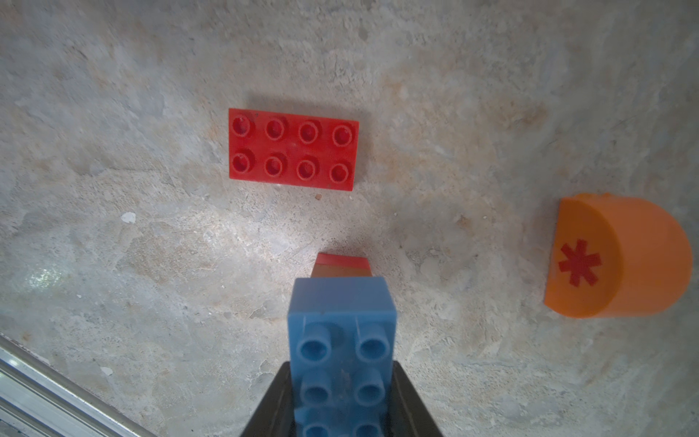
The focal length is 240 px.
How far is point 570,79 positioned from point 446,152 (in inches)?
2.78

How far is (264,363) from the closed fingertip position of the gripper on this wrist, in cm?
10.2

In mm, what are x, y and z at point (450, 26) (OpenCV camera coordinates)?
(58, -99, 127)

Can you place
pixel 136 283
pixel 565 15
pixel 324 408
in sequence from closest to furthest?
pixel 324 408
pixel 565 15
pixel 136 283

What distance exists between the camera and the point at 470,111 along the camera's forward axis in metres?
0.135

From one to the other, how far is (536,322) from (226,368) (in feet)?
0.702

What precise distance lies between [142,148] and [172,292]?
0.282 ft

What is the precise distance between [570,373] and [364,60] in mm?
233

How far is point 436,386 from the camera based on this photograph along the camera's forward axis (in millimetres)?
174

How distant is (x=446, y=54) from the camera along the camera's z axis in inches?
5.11

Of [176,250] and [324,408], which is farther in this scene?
[176,250]

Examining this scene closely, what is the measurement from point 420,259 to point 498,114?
0.088 metres

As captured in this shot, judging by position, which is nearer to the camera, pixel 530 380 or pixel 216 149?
pixel 216 149

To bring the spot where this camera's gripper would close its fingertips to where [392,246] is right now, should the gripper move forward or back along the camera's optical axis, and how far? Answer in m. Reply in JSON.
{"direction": "forward", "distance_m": 0.058}

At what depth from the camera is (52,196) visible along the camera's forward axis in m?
0.151

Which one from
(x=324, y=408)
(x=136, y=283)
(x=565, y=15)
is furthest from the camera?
(x=136, y=283)

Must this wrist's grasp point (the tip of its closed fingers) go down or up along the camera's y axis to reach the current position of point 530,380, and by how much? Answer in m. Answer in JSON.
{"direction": "down", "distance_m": 0.046}

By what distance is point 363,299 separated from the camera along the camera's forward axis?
74mm

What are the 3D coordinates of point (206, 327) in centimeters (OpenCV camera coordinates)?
(-9.1, 6.1, 16.9)

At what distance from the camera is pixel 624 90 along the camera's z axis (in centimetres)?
13.1

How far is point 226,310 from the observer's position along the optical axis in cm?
16.5

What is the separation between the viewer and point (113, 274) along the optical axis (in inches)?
6.36

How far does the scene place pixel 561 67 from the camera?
129 millimetres

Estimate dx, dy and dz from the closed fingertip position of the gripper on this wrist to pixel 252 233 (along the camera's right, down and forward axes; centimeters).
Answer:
(-5.5, -5.0, 5.9)

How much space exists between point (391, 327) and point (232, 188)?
0.400ft

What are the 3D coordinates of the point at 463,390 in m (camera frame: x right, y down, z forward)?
(0.089, 0.105, 0.174)

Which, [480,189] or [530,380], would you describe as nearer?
[480,189]
